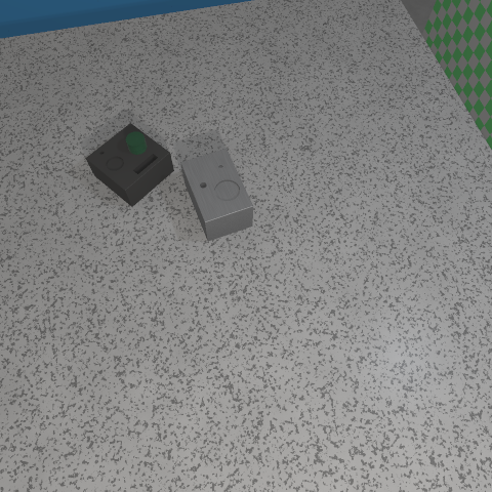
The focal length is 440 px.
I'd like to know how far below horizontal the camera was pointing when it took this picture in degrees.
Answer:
approx. 64°
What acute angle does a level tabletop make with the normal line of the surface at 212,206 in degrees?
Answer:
approx. 90°
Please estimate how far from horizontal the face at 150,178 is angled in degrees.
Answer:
approx. 90°
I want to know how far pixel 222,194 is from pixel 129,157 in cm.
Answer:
approx. 13.2 cm
